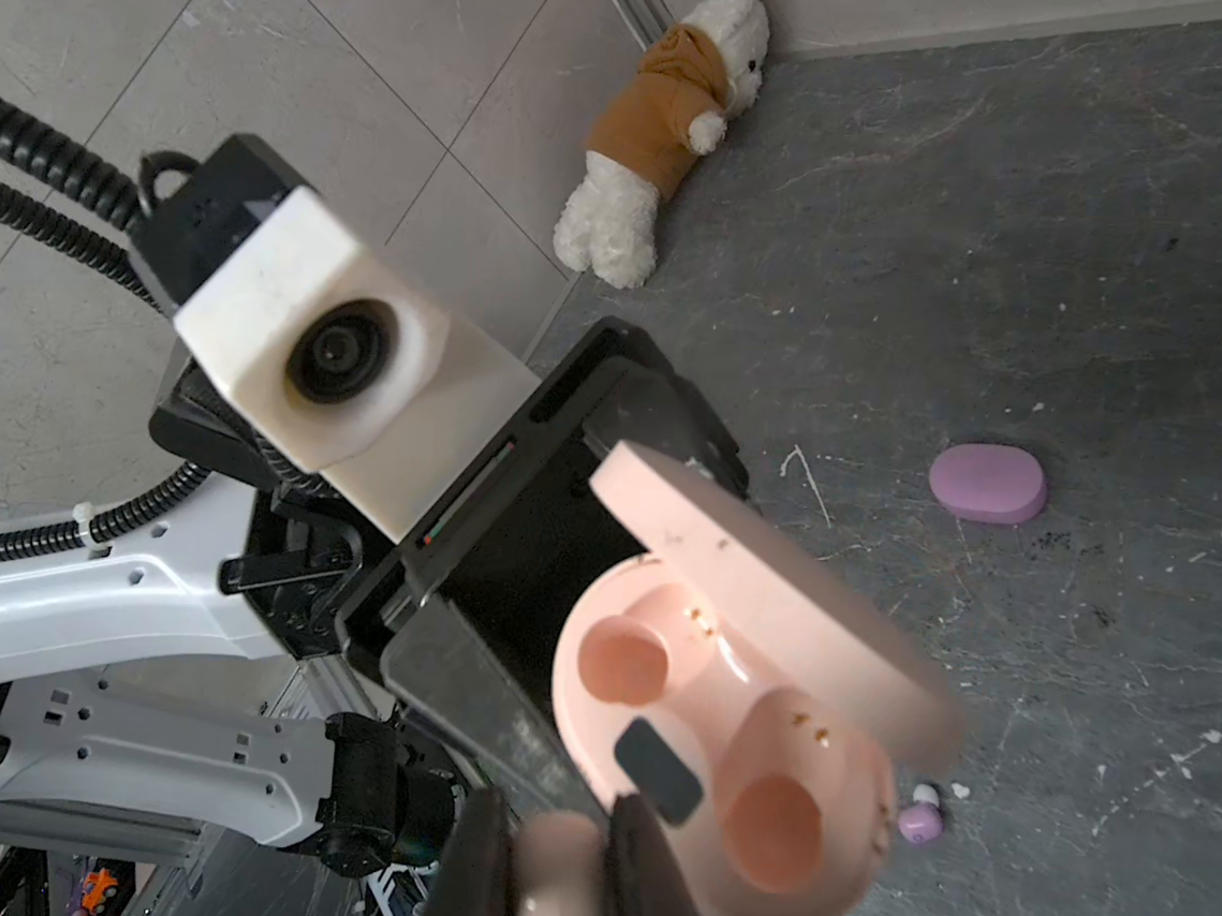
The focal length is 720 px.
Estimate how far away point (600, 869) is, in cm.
8.4
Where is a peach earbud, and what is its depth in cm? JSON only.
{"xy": [558, 877], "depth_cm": 8.2}
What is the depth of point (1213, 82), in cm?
47.0
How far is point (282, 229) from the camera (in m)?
0.114
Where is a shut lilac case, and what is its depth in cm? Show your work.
Location: (986, 482)
Endpoints: (986, 524), (991, 443)
Apparent span = sqrt((991 - 986)**2 + (524 - 443)**2) = 81 px
Physical span ~ 4.5 cm
Depth = focal length * physical span / apparent span = 720 * 4.5 / 81 = 40.0 cm
